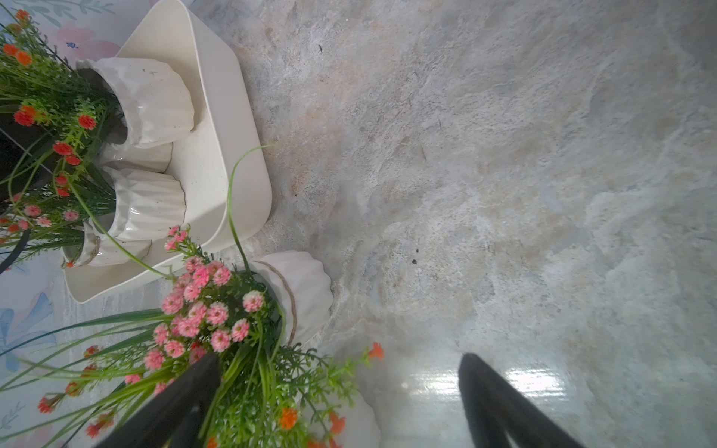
Q: how far are the fingertips from the pink pot at [307, 286]? Use centimetres. Number only.
15.3
